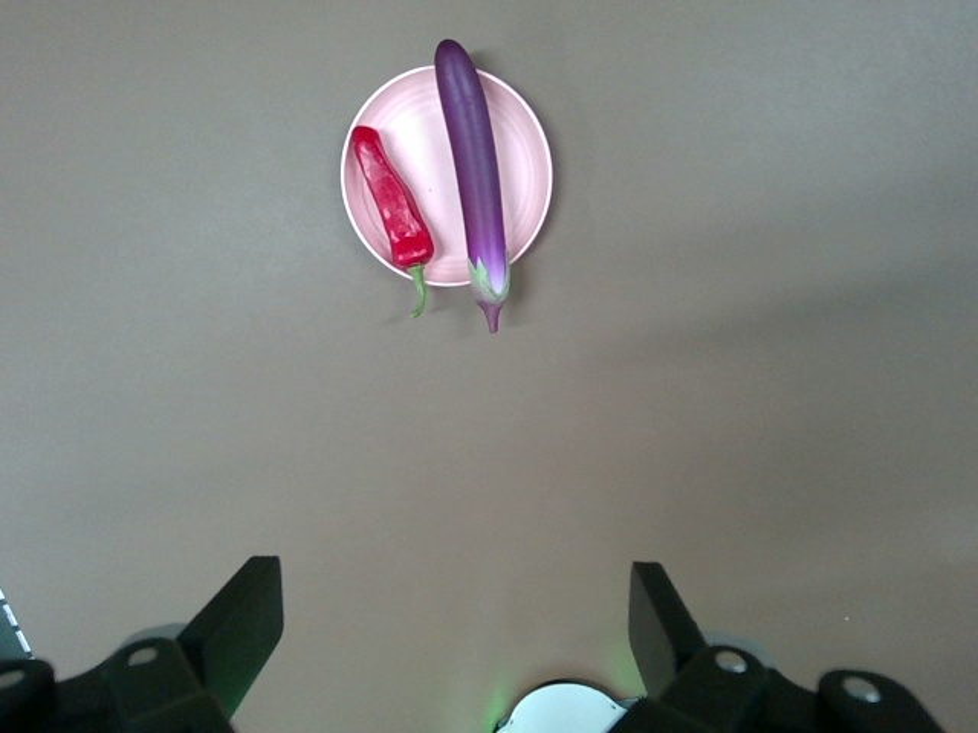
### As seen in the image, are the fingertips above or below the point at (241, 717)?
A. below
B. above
B.

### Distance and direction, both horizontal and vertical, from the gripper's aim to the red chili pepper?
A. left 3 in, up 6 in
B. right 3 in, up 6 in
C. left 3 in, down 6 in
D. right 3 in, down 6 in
A.

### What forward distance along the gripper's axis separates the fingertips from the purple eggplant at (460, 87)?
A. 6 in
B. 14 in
B.

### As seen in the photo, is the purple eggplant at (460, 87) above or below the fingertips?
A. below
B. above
B.

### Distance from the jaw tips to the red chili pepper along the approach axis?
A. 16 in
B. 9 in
A.

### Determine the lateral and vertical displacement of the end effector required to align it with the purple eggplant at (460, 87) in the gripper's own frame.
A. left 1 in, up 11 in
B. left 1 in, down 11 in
A.

